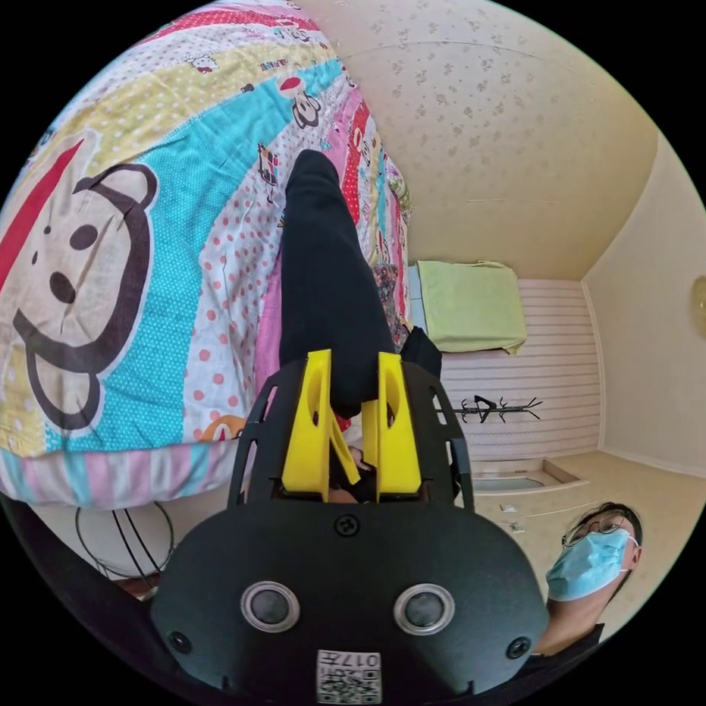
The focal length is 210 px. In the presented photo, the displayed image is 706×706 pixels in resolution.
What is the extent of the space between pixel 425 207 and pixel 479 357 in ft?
5.42

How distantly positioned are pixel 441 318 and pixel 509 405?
1.26 metres

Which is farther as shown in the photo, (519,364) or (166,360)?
(519,364)

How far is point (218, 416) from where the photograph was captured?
15.1cm

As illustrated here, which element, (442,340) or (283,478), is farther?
(442,340)

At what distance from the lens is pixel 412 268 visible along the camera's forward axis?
2.12 m

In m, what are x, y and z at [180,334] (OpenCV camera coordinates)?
(-0.128, -0.014, 0.128)

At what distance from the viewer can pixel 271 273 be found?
0.905 ft

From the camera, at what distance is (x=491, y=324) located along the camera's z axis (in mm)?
1893

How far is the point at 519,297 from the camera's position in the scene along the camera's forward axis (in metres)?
1.85

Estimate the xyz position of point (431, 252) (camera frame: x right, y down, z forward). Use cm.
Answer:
(78.0, -101.6, 193.8)

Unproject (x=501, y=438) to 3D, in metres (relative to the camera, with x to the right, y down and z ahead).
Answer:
(1.665, 0.947, 1.938)

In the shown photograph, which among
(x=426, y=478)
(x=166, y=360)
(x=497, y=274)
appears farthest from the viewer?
(x=497, y=274)

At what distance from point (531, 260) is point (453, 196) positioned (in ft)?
4.17

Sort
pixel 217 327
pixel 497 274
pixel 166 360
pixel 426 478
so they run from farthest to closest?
pixel 497 274 → pixel 217 327 → pixel 166 360 → pixel 426 478

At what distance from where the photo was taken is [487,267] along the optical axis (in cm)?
192.2

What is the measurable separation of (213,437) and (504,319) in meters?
2.44

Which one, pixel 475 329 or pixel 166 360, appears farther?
pixel 475 329

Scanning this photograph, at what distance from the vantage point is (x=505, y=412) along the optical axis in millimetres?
1852

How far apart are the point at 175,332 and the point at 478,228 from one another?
7.115 ft

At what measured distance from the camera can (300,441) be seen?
0.240ft

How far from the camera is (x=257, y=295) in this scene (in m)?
0.25

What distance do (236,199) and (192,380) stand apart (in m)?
0.21
